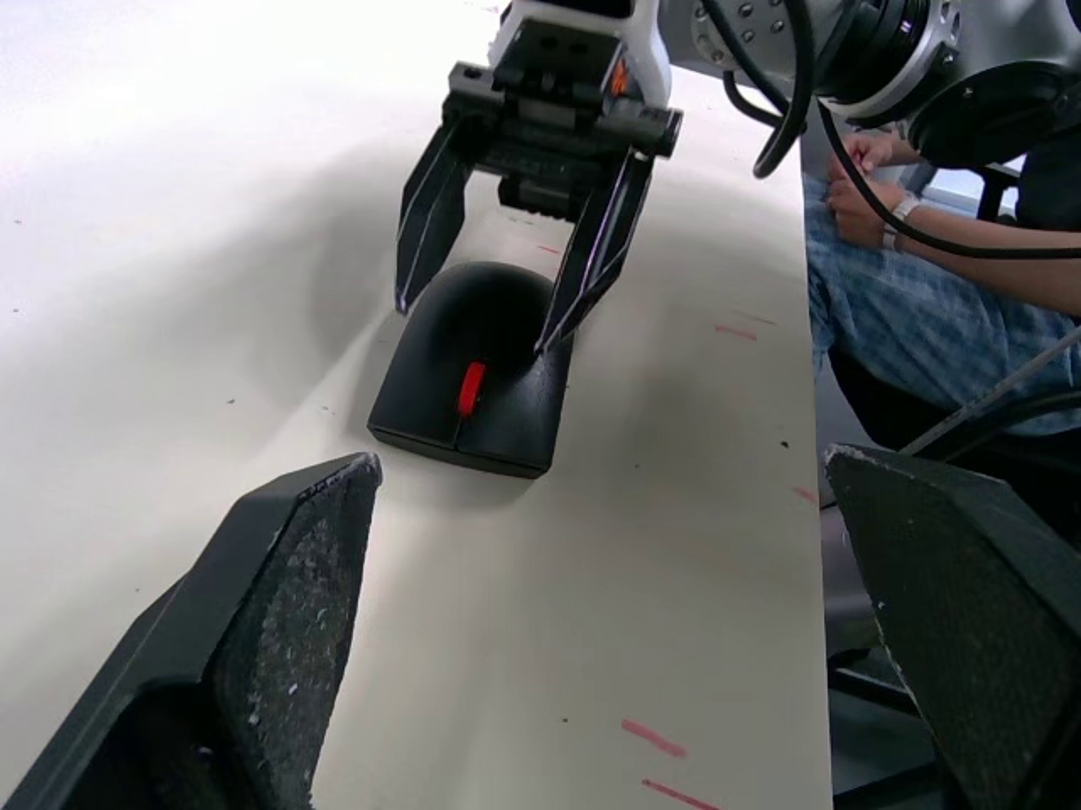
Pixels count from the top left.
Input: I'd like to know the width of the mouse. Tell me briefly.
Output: Around 57 mm, I'd say.
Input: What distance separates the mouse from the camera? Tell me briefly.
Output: Its depth is about 200 mm.
